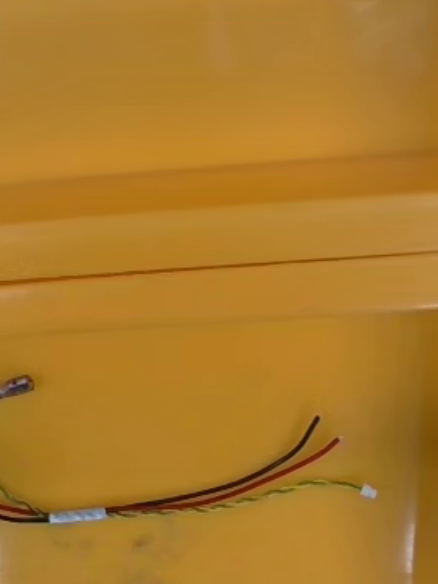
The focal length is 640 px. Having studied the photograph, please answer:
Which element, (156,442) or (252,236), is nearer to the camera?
(252,236)

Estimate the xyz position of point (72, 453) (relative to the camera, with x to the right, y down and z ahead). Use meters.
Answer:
(-0.059, 0.065, 0.247)

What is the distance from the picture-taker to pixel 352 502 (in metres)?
0.26

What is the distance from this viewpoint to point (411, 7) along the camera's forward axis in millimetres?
218

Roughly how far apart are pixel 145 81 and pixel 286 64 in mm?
46

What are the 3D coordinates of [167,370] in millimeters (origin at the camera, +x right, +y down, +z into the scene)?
(-19, 30, 241)

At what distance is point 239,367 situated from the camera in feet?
0.80

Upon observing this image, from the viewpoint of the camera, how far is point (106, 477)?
0.823 ft

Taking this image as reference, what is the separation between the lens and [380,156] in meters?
0.23

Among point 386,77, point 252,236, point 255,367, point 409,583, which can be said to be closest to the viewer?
point 252,236

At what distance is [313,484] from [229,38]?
0.17 m

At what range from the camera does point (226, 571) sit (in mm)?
265

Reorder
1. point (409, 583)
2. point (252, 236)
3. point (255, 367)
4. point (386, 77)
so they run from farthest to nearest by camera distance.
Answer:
point (409, 583) → point (255, 367) → point (386, 77) → point (252, 236)

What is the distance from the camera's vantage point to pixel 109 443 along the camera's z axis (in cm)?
24.7

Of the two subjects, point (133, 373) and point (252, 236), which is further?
point (133, 373)

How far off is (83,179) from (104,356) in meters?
0.07

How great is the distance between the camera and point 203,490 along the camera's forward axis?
255 mm

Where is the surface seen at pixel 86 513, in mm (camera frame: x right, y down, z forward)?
(-54, 91, 252)

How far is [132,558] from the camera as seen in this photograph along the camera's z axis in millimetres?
261

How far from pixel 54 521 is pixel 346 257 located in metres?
0.17

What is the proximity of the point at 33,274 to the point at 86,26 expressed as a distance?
9.2 centimetres

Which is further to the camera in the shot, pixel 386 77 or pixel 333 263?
pixel 386 77

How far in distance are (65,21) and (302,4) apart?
0.246 feet
